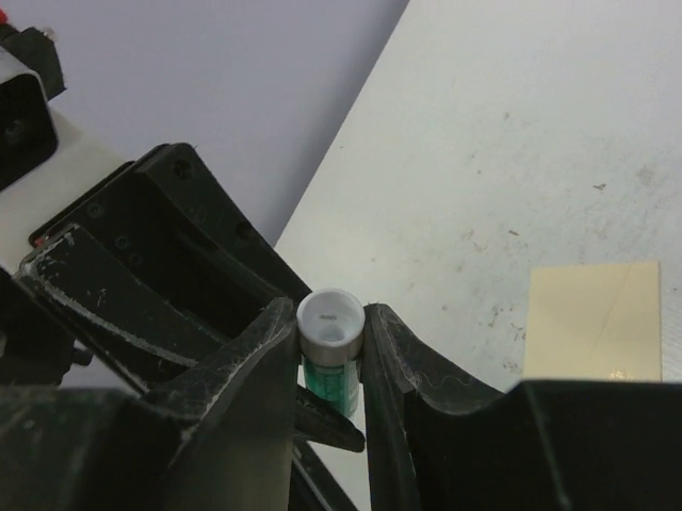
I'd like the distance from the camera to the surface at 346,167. Its depth is about 735 millimetres.
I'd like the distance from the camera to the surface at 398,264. Its depth is about 591 millimetres.
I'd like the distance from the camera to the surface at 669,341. Its depth is about 363 millimetres.
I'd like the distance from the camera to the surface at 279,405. Its depth is about 98 millimetres.
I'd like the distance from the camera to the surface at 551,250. Its depth is about 456 millimetres.
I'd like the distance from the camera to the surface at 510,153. Its depth is about 529 millimetres.
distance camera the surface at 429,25 712 millimetres.
